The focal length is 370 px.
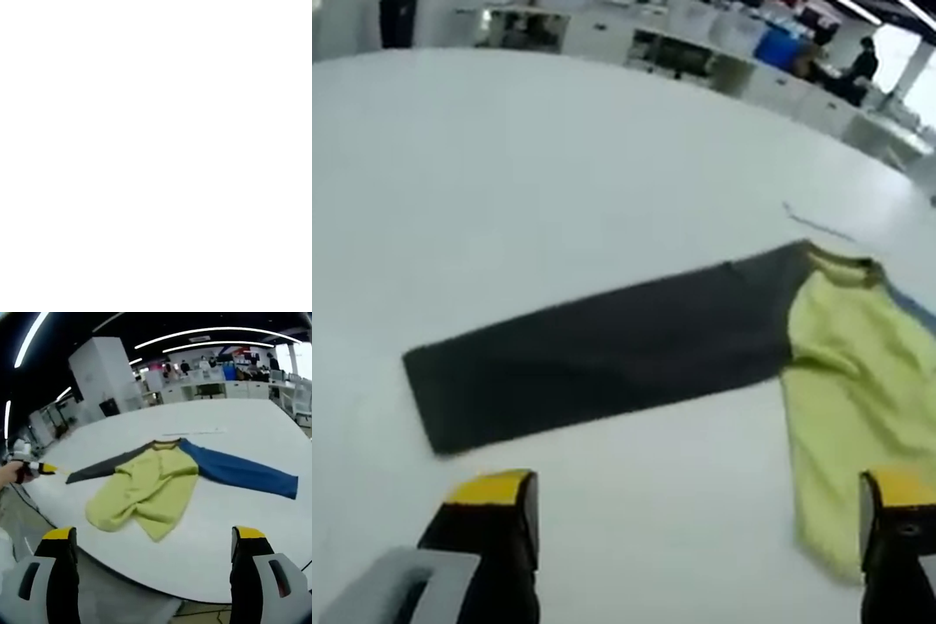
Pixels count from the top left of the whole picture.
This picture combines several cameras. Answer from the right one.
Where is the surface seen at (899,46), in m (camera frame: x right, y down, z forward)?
(4.302, -4.628, 3.685)

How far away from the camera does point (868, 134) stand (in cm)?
250.4

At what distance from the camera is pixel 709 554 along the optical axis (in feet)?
0.667

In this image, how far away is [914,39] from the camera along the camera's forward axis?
353.6cm

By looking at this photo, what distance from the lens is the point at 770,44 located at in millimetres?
1817

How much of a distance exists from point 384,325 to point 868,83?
4.085 m

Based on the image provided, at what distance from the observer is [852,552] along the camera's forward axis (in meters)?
0.204

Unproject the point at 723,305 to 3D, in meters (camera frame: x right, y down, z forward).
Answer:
(0.096, -0.007, 0.351)

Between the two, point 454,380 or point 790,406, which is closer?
point 454,380

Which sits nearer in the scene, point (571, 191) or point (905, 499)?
point (905, 499)

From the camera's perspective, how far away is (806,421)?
0.279 m

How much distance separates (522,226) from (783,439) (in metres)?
0.319

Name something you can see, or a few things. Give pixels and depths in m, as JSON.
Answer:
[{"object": "dark sleeve", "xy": [594, 368], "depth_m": 0.279}]

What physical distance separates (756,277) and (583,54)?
2137 mm

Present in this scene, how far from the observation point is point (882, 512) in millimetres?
70

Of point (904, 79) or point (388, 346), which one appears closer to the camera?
point (388, 346)

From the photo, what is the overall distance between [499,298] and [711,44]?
2310 millimetres

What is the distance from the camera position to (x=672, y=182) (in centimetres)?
48.9
